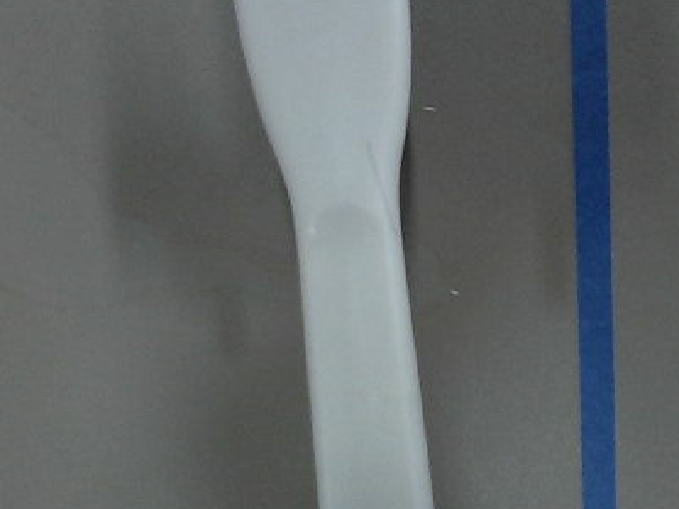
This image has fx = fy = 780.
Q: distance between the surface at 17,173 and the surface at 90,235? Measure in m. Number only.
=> 0.028
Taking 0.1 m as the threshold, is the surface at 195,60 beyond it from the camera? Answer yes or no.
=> yes
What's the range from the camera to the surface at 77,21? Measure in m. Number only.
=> 0.222
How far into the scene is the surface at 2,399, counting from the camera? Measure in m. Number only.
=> 0.248
